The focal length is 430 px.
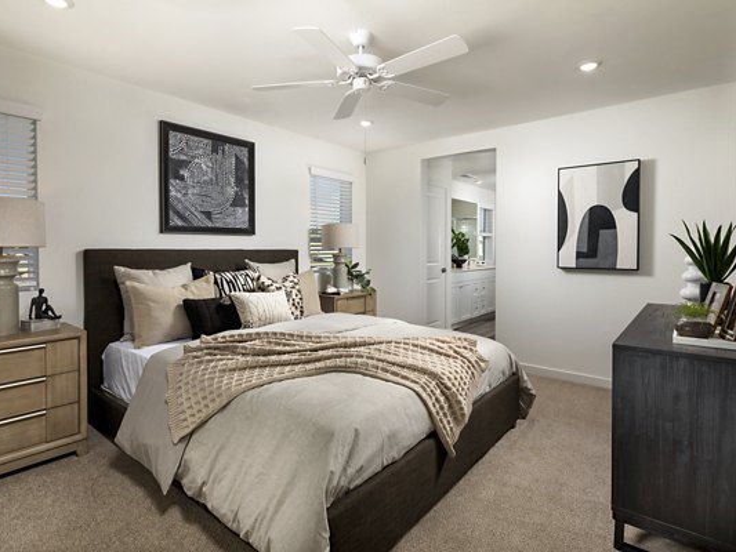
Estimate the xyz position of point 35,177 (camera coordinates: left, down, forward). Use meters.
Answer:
(2.20, -0.65, 2.81)

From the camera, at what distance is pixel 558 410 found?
338 centimetres

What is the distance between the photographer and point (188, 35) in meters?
2.51

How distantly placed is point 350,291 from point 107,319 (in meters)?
2.36

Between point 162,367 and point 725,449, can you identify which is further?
point 162,367

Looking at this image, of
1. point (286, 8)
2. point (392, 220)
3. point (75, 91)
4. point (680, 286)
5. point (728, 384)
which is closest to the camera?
point (728, 384)

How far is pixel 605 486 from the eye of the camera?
7.55 ft

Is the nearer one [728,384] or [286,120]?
[728,384]

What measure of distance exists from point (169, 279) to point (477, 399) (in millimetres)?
2315

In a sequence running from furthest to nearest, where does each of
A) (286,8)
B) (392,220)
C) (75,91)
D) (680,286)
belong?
(392,220) → (680,286) → (75,91) → (286,8)

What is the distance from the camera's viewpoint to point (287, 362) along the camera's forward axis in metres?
2.13

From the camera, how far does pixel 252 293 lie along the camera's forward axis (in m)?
3.24

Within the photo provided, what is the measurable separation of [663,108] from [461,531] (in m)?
3.60

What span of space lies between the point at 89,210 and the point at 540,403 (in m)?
3.74

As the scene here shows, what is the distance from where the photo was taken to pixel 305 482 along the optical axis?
1489 millimetres

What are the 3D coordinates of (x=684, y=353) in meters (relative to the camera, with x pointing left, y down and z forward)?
(-1.17, 0.29, 1.63)

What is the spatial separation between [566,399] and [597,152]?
85.6 inches

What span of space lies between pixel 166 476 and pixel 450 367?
56.7 inches

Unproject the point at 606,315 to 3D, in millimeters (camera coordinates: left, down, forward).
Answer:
(-2144, 354, 3944)

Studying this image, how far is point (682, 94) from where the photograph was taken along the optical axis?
3.50 m

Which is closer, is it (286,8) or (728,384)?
(728,384)

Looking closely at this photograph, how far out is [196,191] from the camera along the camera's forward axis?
12.0 ft

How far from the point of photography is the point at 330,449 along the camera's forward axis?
1.51m
